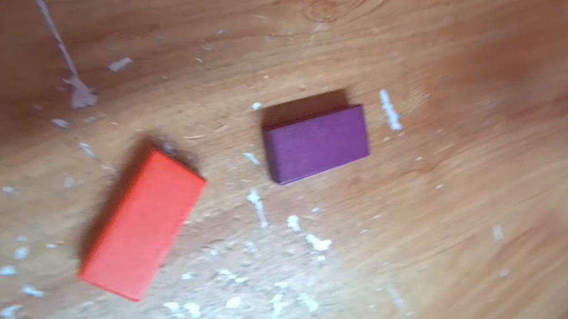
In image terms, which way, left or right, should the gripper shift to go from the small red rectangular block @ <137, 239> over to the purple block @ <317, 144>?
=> right
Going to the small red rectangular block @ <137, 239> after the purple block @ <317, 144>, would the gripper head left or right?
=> left
